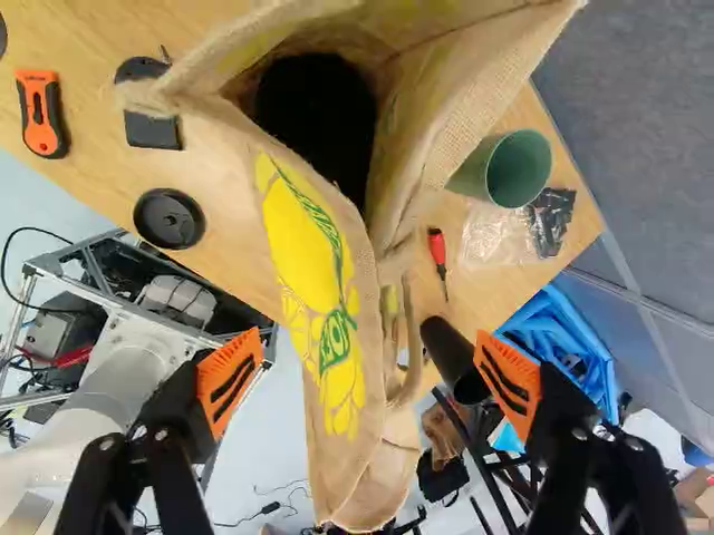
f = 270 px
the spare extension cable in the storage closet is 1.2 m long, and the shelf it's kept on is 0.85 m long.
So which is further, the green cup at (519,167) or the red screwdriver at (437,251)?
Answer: the red screwdriver
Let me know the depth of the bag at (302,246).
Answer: 314mm
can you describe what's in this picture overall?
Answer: it's a view over a wooden work surface with a big tan woven bag with yellow fruit artwork in the middle. a green cup, a screwdriver, an orange and black tool and some dark round and cylindrical items are around it. orange gripper fingers reach in from the bottom, and there's a metal frame, cables and other clutter on the floor.
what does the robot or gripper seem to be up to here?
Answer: it looks like it's working around an open woven bag, maybe to put something in or take something out.
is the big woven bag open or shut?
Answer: it's open at the top.
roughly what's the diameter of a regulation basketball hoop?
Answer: about 18 inches (46 cm)
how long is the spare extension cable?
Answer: the spare extension cable is 1.2 m long.
